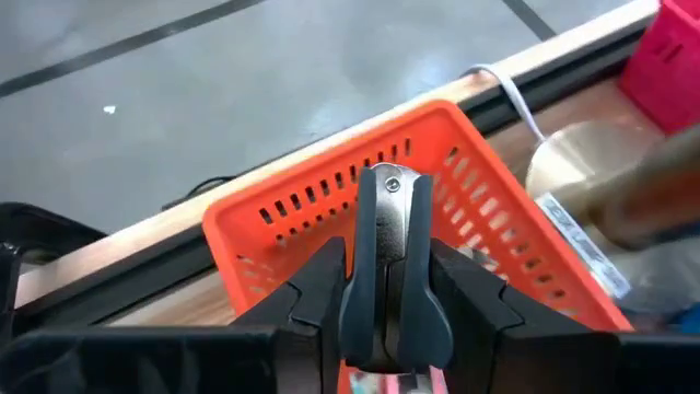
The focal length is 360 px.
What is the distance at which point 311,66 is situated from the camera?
4.292 feet

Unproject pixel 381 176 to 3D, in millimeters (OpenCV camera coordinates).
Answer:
(7, -6, 90)

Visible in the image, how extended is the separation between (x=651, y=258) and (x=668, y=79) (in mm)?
98

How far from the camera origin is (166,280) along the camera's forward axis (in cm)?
16.7

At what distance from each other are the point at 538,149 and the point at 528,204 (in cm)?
6.2

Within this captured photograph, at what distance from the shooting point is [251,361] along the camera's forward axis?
0.114 feet

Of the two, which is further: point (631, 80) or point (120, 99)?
point (120, 99)

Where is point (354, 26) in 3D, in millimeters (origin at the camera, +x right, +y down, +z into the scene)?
(9, -679, 1382)

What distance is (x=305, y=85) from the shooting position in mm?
1273

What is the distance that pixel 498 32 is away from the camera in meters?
1.33

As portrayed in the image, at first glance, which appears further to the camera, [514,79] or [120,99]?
[120,99]

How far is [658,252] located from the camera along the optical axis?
16.0 centimetres

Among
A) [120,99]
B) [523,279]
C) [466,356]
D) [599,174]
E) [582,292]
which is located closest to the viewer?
[466,356]

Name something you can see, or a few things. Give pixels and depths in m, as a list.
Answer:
- orange basket (327, 219): 0.177 m
- dark grey stapler (385, 219): 0.087 m

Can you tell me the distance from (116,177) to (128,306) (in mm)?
1201

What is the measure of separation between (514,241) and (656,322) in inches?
3.29

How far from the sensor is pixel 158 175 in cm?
115.2

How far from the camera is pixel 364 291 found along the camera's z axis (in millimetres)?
81
